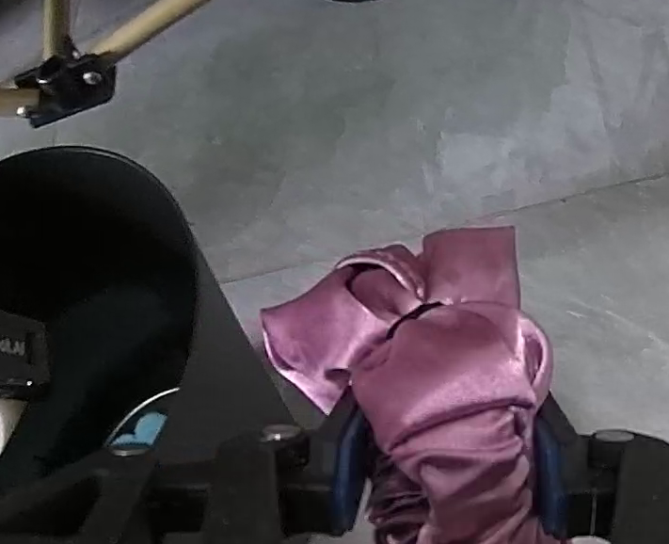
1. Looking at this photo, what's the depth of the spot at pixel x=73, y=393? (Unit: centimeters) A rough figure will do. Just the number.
49
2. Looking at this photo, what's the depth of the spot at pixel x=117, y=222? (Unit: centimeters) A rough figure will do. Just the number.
38
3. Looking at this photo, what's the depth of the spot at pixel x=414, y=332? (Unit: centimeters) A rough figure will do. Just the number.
13
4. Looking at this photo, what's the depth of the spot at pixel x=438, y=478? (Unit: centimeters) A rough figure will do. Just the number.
11
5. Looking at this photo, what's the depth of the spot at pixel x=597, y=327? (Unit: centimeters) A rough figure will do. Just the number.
54
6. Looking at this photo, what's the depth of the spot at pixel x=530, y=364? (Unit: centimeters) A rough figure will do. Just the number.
12
